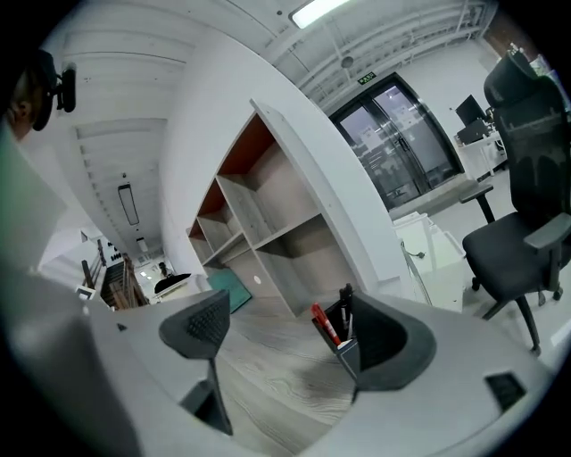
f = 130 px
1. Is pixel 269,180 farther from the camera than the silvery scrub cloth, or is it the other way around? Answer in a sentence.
I can't tell, because I don't see any silvery scrub cloth.
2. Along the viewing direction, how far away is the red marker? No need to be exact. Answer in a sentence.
As far as I can tell, the red marker is 18 cm from the camera.
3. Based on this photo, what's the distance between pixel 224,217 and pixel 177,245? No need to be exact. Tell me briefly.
The distance of pixel 224,217 from pixel 177,245 is about 156 cm.
